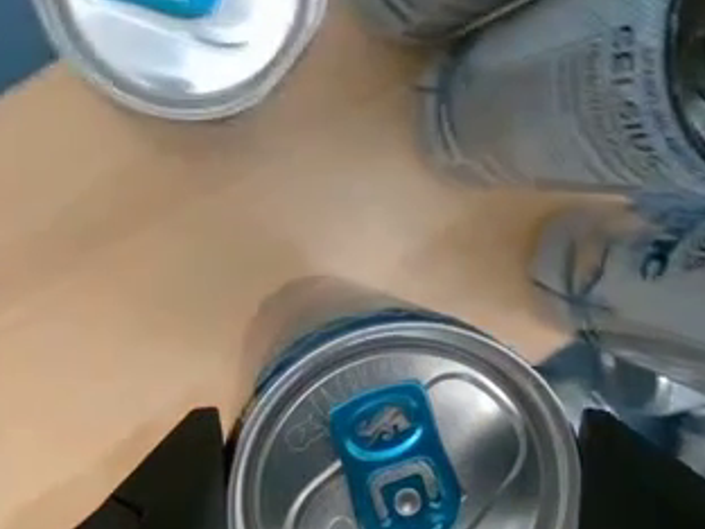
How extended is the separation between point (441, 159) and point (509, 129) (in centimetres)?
7.1

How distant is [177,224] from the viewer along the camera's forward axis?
0.265 meters

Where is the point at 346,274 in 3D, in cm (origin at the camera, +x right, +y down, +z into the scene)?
(-0.2, 0.4, 28.5)

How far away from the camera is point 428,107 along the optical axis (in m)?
0.264

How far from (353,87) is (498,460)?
0.643 ft

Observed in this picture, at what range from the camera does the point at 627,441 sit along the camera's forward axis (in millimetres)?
92

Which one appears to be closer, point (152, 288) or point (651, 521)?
point (651, 521)

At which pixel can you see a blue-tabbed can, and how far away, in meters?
(394,478), 0.100 meters

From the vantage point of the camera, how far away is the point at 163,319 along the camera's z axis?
0.269m

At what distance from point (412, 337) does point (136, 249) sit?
18.1cm

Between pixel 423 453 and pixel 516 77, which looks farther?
pixel 516 77

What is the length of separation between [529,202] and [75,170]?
0.172 meters

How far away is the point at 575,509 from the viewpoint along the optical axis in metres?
0.098

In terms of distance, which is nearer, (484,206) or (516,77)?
(516,77)

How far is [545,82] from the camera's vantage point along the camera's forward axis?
0.567ft

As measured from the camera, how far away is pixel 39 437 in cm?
26.3

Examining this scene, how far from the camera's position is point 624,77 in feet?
0.469

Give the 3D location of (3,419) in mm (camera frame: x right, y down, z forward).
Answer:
(-127, 56, 259)
